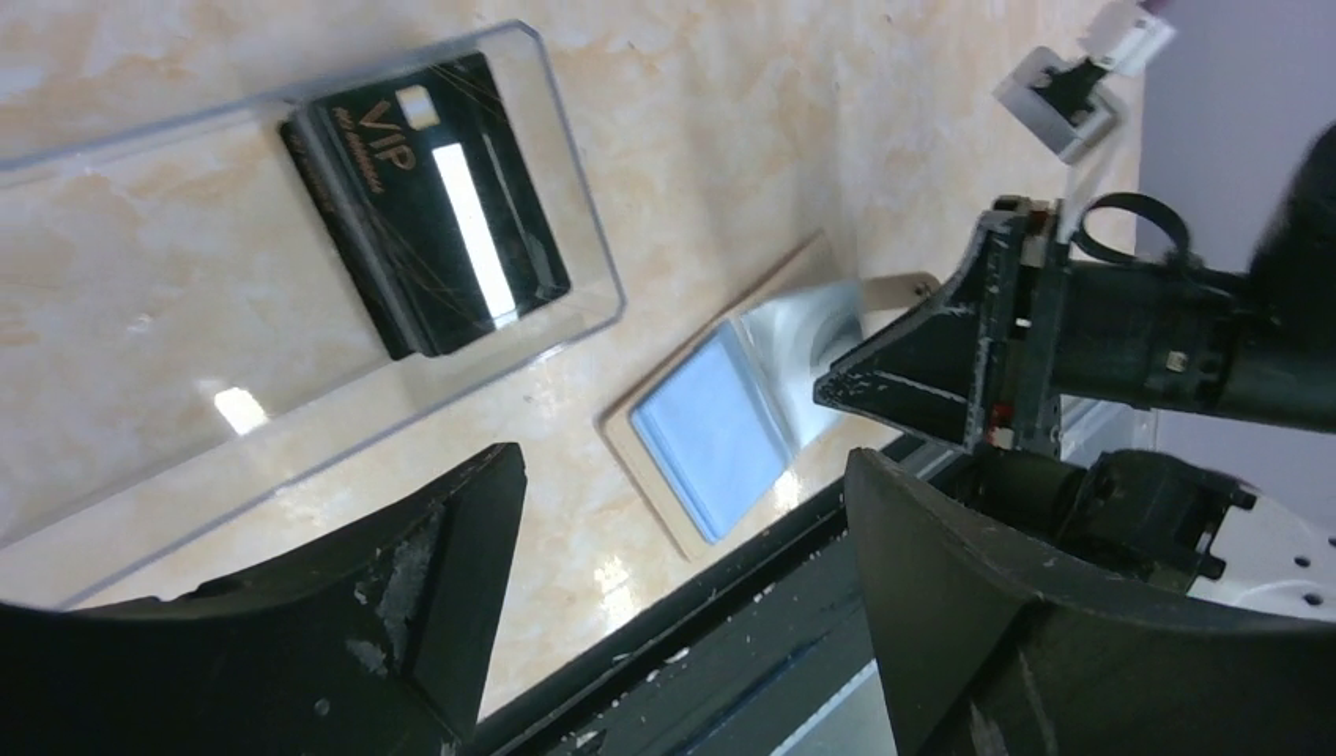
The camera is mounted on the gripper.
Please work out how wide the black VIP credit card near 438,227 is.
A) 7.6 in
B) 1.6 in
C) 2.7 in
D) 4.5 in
C
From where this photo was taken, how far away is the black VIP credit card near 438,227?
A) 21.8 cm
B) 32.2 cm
A
